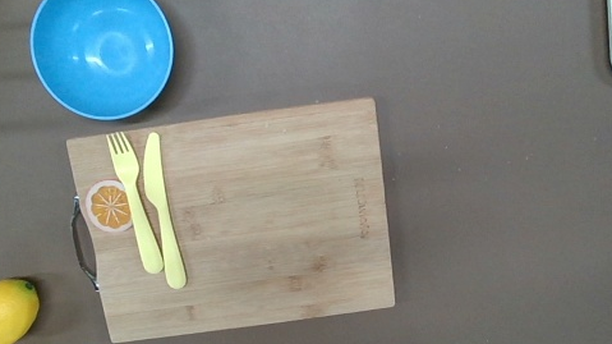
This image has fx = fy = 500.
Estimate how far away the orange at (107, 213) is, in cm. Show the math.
True span ≈ 5.7 cm
Edge pixels: (102, 180), (111, 232)
Span in the image = √((111 - 102)² + (232 - 180)²) = 53 px
Depth = focal length · true span / span in the image = 500 · 5.7 / 53 = 53.8 cm
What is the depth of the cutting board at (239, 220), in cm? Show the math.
True span ≈ 32.0 cm
Edge pixels: (93, 239), (384, 202)
Span in the image = √((384 - 93)² + (239 - 202)²) = 293 px
Depth = focal length · true span / span in the image = 500 · 32.0 / 293 = 54.6 cm
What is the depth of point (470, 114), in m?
0.537
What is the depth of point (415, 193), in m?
0.552
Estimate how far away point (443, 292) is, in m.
0.573
